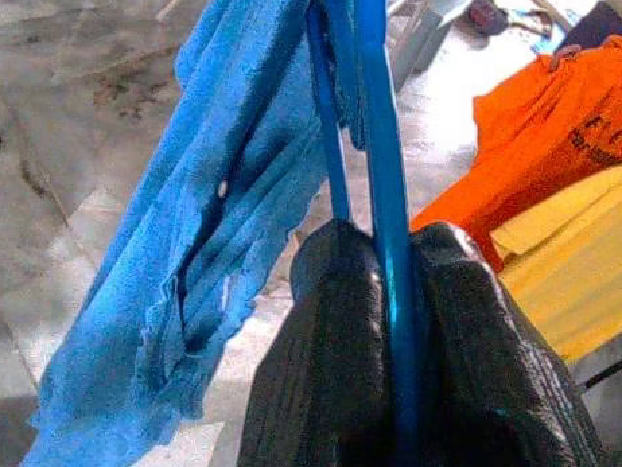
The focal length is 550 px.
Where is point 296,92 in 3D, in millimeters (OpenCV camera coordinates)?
(-4, -43, 164)

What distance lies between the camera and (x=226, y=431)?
87.8cm

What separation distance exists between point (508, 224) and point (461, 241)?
2.061 feet

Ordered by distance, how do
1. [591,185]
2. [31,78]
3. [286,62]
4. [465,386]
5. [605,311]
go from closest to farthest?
1. [465,386]
2. [286,62]
3. [591,185]
4. [605,311]
5. [31,78]

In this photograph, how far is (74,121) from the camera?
1.07 meters

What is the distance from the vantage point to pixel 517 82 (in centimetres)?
63.5

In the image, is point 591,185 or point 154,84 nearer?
point 591,185

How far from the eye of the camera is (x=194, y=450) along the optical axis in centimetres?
84.5

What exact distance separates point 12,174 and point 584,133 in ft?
2.97

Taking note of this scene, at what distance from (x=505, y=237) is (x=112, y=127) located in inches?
31.19

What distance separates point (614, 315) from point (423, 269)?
0.88m

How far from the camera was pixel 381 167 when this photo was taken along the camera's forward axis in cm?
8.2

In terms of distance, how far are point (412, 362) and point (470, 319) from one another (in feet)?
0.04

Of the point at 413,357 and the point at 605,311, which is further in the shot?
the point at 605,311

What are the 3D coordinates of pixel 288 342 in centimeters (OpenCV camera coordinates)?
(-0.3, 1.3, 6.8)

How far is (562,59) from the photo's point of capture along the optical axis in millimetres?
590

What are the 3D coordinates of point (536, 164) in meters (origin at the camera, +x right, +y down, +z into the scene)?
(0.286, -0.087, 0.668)

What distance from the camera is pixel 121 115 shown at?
1.12 meters

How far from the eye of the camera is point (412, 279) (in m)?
0.08

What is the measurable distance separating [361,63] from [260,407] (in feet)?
0.17

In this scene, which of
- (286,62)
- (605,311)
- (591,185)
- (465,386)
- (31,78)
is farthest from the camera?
(31,78)

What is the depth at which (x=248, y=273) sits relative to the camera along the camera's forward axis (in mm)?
200

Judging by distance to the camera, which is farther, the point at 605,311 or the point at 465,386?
the point at 605,311
